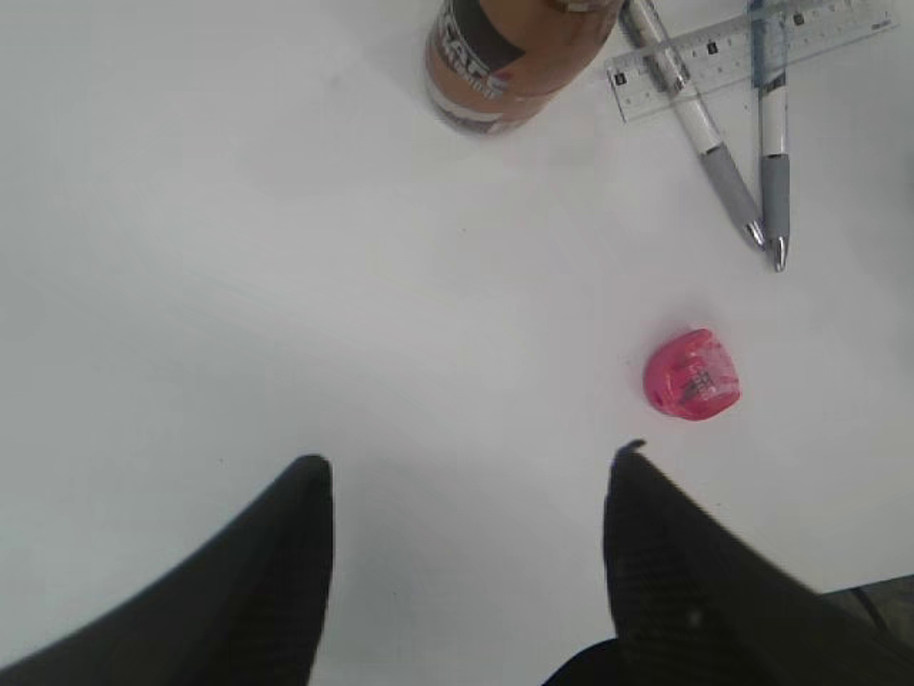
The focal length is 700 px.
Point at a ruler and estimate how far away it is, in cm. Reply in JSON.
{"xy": [716, 50], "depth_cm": 33.7}
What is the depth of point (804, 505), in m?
0.356
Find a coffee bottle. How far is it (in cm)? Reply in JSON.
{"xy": [500, 56], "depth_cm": 23.9}
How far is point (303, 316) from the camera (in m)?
0.302
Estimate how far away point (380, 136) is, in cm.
30.9
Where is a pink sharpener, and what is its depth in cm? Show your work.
Pixel: (690, 375)
Edges: (649, 400), (731, 359)
Apparent size = √((731 − 649)² + (400 − 359)²) = 92 px
True size ≈ 4.2 cm
Distance from the camera = focal length × true size / apparent size = 700 × 4.2 / 92 = 32.0 cm
